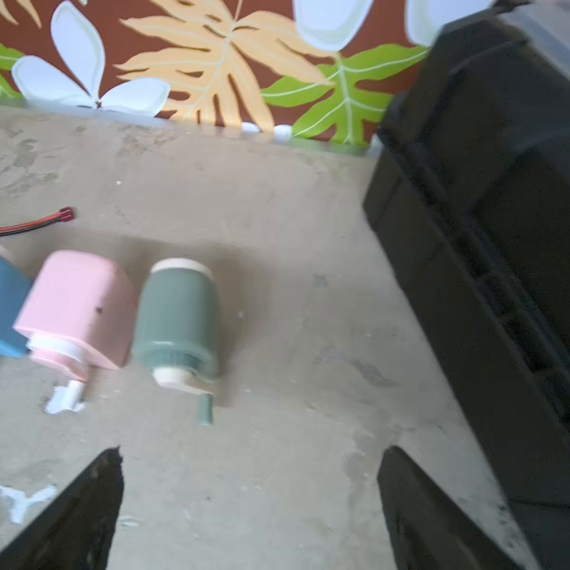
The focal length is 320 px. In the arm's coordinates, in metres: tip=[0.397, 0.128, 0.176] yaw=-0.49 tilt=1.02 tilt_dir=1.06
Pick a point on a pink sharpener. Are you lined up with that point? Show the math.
Pink sharpener: pixel (78, 315)
Spot straight below the gripper: (241, 486)
Error right in the image ≈ -0.113 m
Error up in the image ≈ 0.089 m
Image right, in the arm's axes = (cos(yaw), sin(yaw)) = (cos(-0.49), sin(-0.49)) = (0.882, -0.471)
Image up, in the arm's axes = (-sin(yaw), cos(yaw)) = (0.471, 0.882)
Move = error right * image right + error up * image up = -0.113 * (0.882, -0.471) + 0.089 * (0.471, 0.882) = (-0.058, 0.132) m
New position = tip + move = (0.397, 0.128) + (-0.058, 0.132) = (0.339, 0.260) m
Length of the move = sqrt((-0.058)^2 + 0.132^2) = 0.144 m
Lined up (within 0.02 m)? 0.144 >= 0.02, so no
